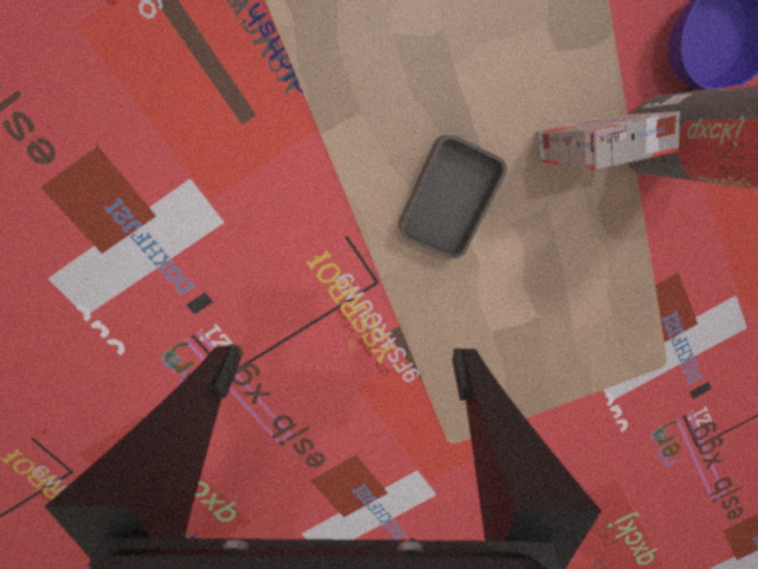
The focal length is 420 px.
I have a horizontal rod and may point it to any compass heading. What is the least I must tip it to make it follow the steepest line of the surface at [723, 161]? 90°.
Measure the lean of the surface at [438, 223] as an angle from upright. 90°.
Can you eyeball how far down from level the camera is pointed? 70°.
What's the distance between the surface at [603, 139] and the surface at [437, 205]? 113 millimeters.
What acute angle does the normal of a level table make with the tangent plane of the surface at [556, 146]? 0°.
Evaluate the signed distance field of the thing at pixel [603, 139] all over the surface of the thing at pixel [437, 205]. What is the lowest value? 29 millimeters.
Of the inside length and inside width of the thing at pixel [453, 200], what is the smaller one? 46 millimeters.
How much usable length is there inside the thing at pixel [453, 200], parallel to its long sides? 71 millimeters.
